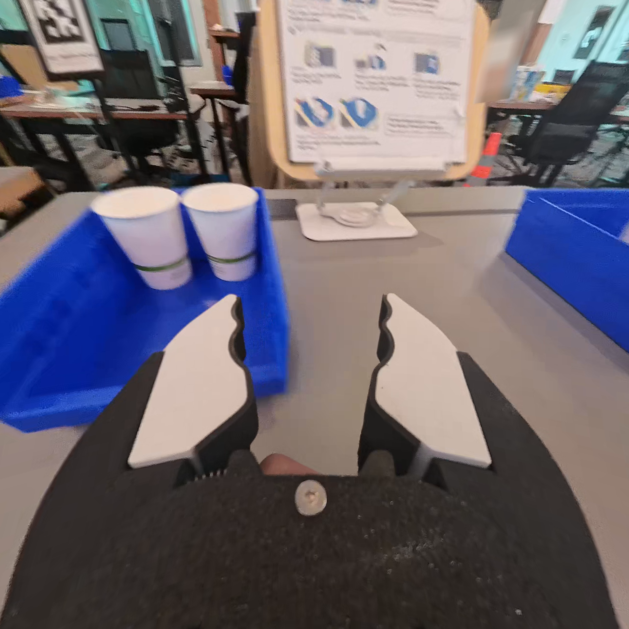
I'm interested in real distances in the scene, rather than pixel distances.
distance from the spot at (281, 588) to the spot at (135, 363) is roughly 12.0 inches
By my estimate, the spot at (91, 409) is 7.8 inches from the camera.
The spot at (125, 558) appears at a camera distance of 1.6 inches.
